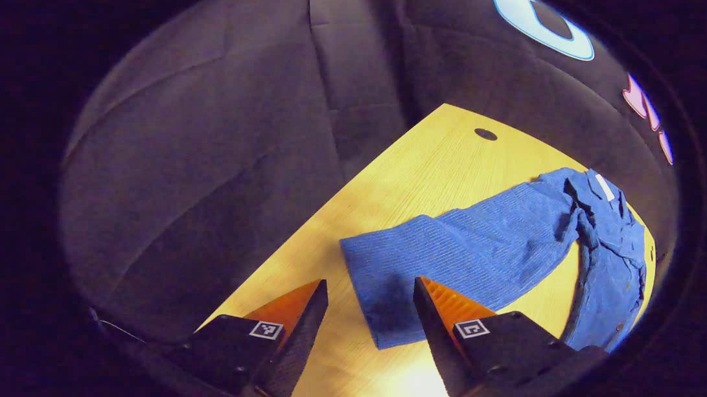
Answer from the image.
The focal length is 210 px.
farther from camera (the spot at pixel 222,332 vs the spot at pixel 302,293): the spot at pixel 302,293
the spot at pixel 305,320 distance to camera: 0.091 m
the spot at pixel 494,73/the spot at pixel 272,309 closer to camera: the spot at pixel 272,309
sensor-to-spot at pixel 433,304 distance: 0.096 m
the spot at pixel 303,318 camera range: 0.089 m
estimated 3D distance, the spot at pixel 272,309 to the spot at pixel 305,320: 0.020 m
